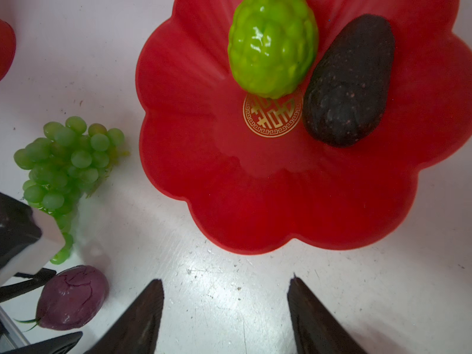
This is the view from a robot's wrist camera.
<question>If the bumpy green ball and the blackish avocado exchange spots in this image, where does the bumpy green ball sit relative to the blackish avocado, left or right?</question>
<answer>right</answer>
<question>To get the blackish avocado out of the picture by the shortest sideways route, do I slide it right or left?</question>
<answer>right</answer>
